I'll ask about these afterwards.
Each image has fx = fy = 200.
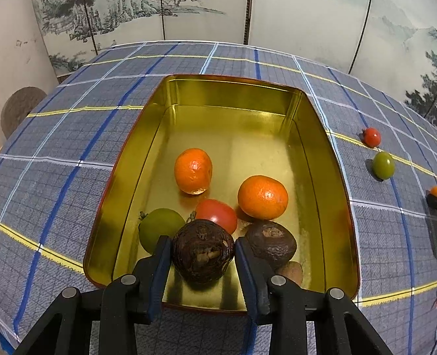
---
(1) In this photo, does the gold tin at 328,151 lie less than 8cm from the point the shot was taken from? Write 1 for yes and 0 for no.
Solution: 0
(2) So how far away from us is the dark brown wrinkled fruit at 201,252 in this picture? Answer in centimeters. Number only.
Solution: 10.0
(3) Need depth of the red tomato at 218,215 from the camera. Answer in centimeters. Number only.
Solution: 14.1
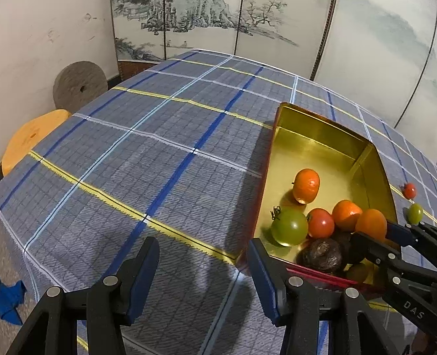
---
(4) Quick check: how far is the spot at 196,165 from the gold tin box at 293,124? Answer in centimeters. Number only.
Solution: 17.0
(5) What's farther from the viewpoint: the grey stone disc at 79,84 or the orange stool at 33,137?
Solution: grey stone disc
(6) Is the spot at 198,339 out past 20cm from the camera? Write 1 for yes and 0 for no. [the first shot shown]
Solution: 0
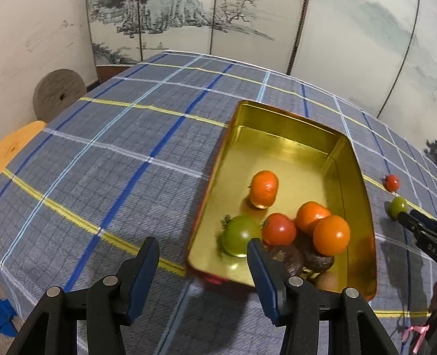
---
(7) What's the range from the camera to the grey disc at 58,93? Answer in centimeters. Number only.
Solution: 100.9
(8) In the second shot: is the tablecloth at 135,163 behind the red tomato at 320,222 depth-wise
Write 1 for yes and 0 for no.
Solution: 1
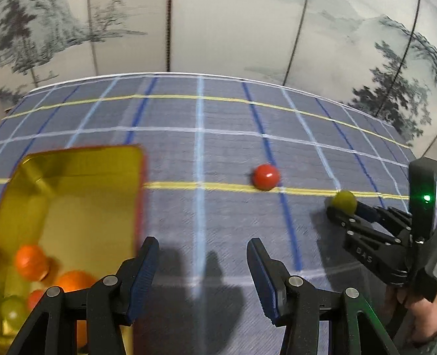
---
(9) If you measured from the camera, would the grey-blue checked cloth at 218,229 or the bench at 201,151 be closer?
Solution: grey-blue checked cloth
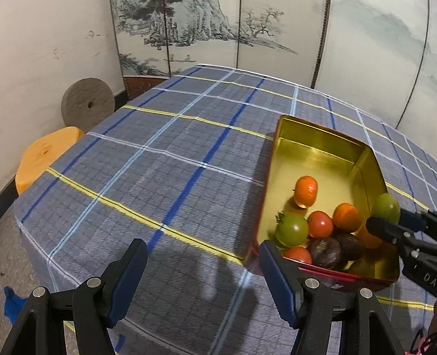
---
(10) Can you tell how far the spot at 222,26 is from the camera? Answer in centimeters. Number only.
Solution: 93.3
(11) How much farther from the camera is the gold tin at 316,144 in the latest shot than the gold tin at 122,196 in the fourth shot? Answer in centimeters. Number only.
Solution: 10.8
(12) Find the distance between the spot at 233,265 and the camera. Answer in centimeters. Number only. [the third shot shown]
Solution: 17.2
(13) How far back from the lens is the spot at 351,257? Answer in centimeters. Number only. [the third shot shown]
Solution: 17.8
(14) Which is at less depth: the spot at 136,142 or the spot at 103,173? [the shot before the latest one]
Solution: spot at 103,173
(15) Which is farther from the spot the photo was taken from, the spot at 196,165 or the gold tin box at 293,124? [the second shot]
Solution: gold tin box at 293,124
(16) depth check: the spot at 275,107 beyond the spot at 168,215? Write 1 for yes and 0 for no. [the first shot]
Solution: 1
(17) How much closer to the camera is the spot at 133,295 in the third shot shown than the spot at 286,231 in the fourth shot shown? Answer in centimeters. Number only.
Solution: 14.8
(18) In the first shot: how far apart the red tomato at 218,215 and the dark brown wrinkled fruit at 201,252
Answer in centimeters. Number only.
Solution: 4.3
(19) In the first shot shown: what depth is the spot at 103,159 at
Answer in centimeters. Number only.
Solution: 20.0
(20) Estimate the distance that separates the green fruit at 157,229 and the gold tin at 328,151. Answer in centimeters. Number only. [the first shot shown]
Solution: 15.9
